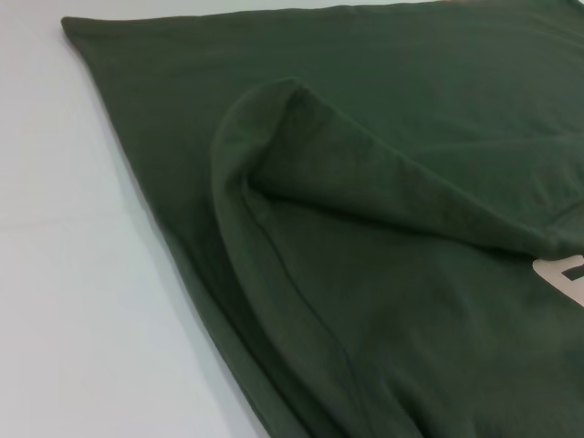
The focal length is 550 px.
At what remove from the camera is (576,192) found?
33.8 cm

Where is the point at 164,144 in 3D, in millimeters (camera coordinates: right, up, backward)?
(-71, 45, -328)

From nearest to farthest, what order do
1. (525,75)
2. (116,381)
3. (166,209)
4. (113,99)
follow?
(116,381) → (166,209) → (113,99) → (525,75)

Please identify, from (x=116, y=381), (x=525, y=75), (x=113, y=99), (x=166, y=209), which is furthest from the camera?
(x=525, y=75)

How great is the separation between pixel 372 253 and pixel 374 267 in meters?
0.011

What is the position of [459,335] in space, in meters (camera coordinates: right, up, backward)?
(0.077, -0.050, -0.248)

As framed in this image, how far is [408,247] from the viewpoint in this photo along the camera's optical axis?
11.41 inches

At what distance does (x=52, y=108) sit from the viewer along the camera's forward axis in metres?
0.342

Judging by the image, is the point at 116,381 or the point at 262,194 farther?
the point at 262,194

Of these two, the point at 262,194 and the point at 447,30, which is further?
the point at 447,30

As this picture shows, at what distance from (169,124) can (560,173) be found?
0.245 metres

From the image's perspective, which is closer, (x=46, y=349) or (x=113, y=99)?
(x=46, y=349)

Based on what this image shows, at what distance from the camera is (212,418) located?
0.210 m

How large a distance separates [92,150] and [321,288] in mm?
156

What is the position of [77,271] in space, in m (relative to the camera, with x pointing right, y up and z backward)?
(-0.095, -0.023, -0.254)

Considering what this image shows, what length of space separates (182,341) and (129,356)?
0.071 ft

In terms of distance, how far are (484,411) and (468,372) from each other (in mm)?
16

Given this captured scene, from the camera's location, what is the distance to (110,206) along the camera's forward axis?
0.286 meters

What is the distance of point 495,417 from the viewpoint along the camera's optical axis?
0.224m

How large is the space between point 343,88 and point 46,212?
0.727ft

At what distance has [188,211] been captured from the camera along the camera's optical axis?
0.951ft

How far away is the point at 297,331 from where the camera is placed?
0.785ft

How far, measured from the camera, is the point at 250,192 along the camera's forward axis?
0.298 m
